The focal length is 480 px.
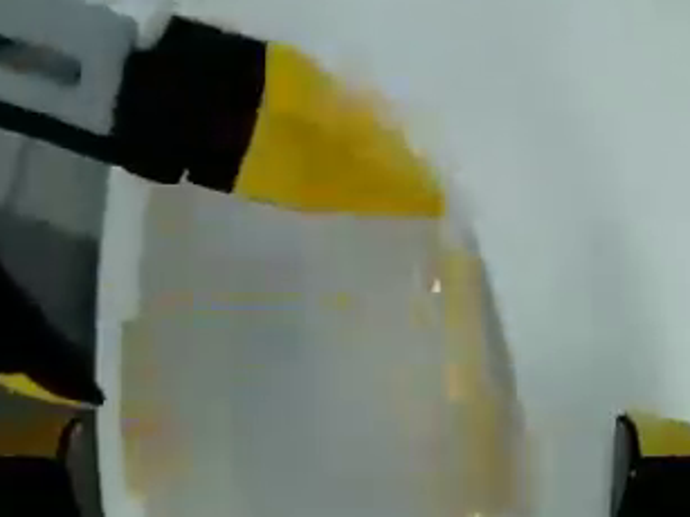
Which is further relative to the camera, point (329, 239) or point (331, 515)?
point (329, 239)

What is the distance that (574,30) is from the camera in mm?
192

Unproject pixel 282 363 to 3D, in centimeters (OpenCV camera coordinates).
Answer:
(-2.8, 4.7, 21.0)

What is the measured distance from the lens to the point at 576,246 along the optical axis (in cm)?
17.0

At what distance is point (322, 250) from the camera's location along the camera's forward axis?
0.713ft

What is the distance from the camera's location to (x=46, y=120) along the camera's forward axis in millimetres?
68

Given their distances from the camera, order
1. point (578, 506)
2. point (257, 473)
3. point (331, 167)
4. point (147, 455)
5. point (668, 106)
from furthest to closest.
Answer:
point (147, 455), point (257, 473), point (668, 106), point (578, 506), point (331, 167)

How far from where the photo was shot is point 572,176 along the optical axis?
0.178 meters

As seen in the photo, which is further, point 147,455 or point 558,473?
point 147,455

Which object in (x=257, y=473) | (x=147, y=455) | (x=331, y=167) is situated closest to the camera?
(x=331, y=167)

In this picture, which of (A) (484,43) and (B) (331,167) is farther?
(A) (484,43)

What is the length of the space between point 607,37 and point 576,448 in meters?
0.182

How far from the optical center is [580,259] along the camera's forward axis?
16.8 cm

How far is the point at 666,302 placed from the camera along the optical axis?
150mm

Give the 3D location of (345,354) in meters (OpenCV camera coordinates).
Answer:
(0.000, 0.041, 0.199)

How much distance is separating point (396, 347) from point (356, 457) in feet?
0.162

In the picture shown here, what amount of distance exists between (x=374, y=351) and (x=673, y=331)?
12.0cm

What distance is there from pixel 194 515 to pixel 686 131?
0.288 meters

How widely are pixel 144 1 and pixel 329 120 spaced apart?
38 mm

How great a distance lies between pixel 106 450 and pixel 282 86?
25.6 centimetres

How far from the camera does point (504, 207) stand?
187 millimetres

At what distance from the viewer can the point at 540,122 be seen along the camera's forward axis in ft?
0.620

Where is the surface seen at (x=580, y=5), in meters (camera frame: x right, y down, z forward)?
(0.120, -0.123, 0.193)
